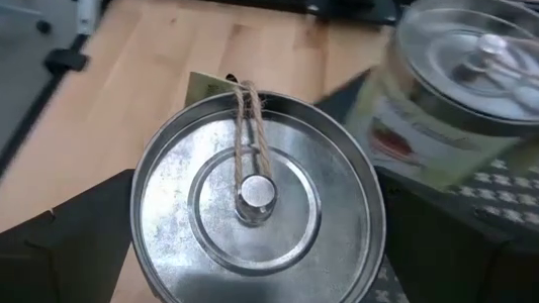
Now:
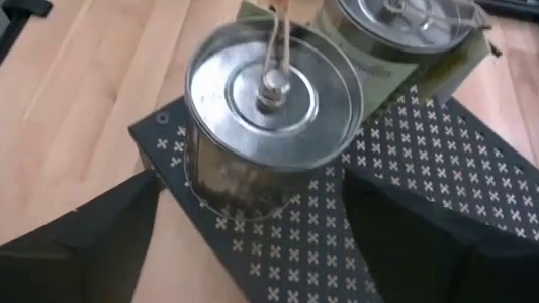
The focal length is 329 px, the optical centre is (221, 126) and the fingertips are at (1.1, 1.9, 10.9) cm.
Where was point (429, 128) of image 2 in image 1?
[523, 200]
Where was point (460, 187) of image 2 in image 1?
out of view
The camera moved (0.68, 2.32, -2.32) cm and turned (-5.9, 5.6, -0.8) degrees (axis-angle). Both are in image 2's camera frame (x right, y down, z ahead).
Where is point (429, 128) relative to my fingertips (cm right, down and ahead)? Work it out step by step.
In image 1: (523, 200)
Lens distortion: small
With the camera's turn undone = (523, 200) rotated by (5.9, -5.6, 0.8) degrees = (463, 164)
Shift in y = 164 − 128 = 36 px
Pixels from centre = 164 − 126 = 38 px
Depth = (focal length × move down − pixels from centre × move ahead) / shift = (329 × 2.32 − 38 × (-2.32)) / 36 = (763.28 − (-88.16)) / 36 = 851.44 / 36 = 23.7 cm
Right of the camera = (x − centre x) × depth / focal length = (429 − 221) × 23.7 / 329 = 15.0 cm
Down from the camera = (y − centre y) × depth / focal length = (128 − 126) × 23.7 / 329 = 0.1 cm
From the fingertips = (right, down, depth) − fingertips = (15.0, 0.1, 23.7) − (1.1, 1.9, 10.9) = (13.9, -1.8, 12.8) cm
Is that point where the fingertips would close? no
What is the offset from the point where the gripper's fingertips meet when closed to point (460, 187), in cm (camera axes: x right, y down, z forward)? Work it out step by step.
In image 1: out of view, so can't triangulate
Depth by eye ≈ 22.5 cm
Right of the camera ≈ 16.5 cm
Down from the camera ≈ 4.2 cm
From the fingertips = (right, down, depth) − fingertips = (16.5, 4.2, 22.5) − (1.1, 1.9, 10.9) = (15.4, 2.3, 11.6) cm
Is that point where the fingertips would close? no
